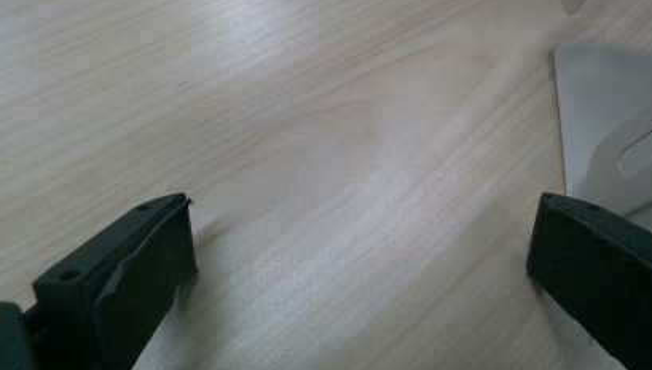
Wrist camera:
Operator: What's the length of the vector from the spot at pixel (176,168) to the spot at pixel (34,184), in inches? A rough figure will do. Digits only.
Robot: 2
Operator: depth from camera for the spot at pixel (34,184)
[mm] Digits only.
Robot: 112
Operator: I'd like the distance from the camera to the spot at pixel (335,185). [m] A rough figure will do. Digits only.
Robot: 0.11
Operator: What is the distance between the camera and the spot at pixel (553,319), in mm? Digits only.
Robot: 95
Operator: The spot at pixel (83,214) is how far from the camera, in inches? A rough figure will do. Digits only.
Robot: 4
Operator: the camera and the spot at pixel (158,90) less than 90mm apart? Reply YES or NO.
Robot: NO
